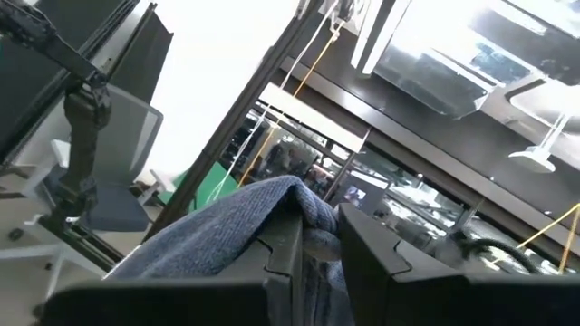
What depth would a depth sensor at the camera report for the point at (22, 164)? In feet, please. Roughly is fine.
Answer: Its depth is about 8 ft.
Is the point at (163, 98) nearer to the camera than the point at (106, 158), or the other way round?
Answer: the point at (106, 158)
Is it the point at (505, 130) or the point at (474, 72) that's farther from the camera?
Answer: My answer is the point at (505, 130).
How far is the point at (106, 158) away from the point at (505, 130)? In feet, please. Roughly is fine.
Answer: Somewhere around 13 ft.
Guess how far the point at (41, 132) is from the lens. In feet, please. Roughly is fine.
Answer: 8 ft.
